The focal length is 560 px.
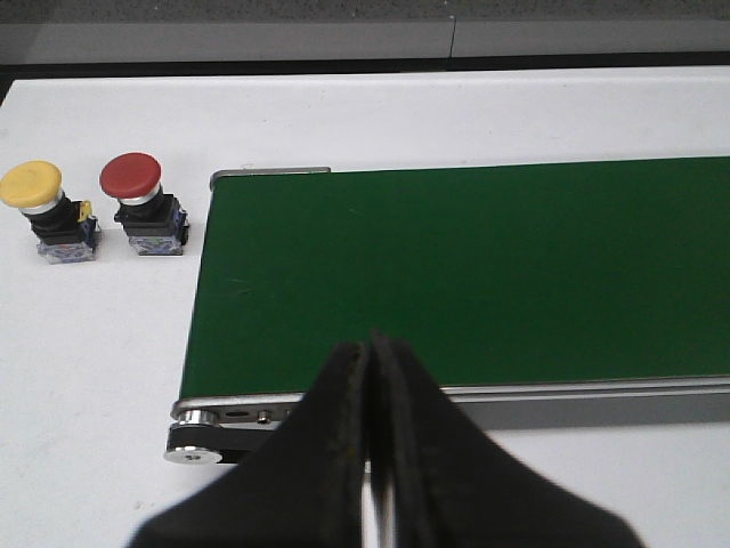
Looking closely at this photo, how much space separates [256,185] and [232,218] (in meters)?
0.029

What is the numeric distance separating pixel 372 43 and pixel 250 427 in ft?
1.196

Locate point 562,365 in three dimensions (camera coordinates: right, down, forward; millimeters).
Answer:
(102, 60, 290)

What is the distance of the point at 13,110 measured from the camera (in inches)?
19.99

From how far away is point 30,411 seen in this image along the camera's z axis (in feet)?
1.144

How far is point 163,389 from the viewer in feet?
1.169

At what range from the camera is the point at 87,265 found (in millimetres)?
411

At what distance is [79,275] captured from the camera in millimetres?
406

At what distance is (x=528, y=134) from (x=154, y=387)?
0.355 metres

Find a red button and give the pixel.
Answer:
(139,202)

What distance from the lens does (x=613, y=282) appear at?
31.9 cm

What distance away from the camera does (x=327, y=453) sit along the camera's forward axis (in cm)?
7.2

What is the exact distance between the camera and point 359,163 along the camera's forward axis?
1.528 feet

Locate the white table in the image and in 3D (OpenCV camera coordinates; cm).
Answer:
(102, 367), at (-17.1, 7.7, 36.5)

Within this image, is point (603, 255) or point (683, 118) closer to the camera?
point (603, 255)

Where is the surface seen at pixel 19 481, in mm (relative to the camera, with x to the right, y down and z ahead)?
(-200, 134, 325)

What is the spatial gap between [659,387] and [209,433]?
0.227 m

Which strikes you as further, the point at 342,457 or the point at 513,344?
the point at 513,344

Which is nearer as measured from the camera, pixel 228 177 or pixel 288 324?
pixel 288 324
